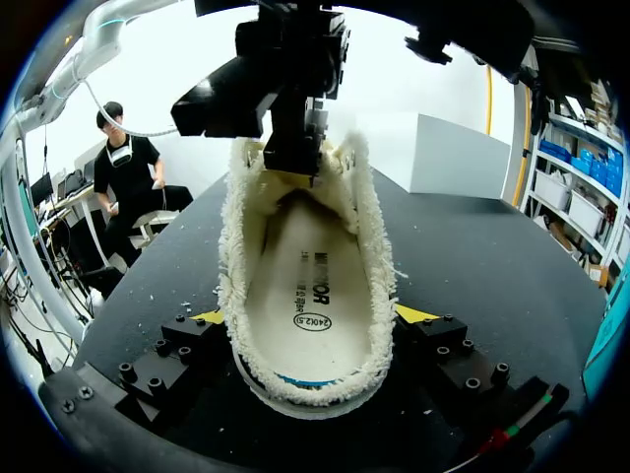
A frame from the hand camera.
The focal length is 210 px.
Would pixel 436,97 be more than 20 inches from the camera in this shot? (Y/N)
Y
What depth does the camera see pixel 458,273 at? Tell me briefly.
Roughly 6.1 inches from the viewpoint.
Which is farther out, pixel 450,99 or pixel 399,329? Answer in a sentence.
I think pixel 450,99.
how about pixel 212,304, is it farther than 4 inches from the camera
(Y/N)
Y
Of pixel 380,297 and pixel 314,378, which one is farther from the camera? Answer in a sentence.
Pixel 380,297 is more distant.
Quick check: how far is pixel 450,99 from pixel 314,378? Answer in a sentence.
They're about 70.9 inches apart.
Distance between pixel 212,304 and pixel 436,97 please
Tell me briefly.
~67.9 inches
